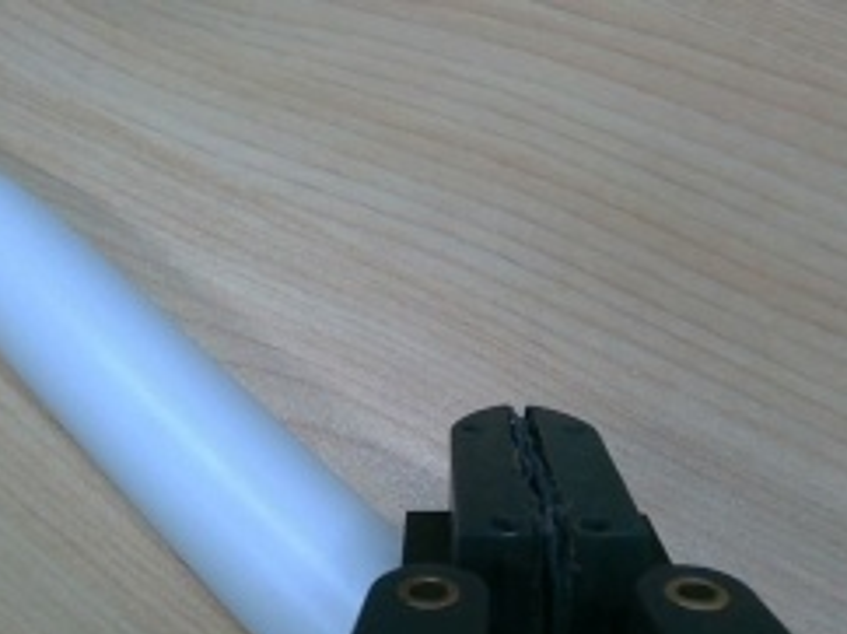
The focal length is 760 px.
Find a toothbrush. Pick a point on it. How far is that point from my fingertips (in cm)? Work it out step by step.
Where the fingertips would meet: pixel (514, 464), depth ≈ 11.2 cm
Toothbrush: pixel (278, 534), depth ≈ 9.6 cm
Ahead = object depth − fingertip depth = 9.6 − 11.2 = -1.6 cm
Right of the fingertips ≈ -3.1 cm
Down from the fingertips ≈ 0.8 cm
Distance = √(ahead² + right² + down²) = √((-1.6)² + (-3.1)² + 0.8²) = 3.6 cm
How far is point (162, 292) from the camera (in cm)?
14.8
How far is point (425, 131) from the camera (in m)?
0.160
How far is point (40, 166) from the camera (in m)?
0.162
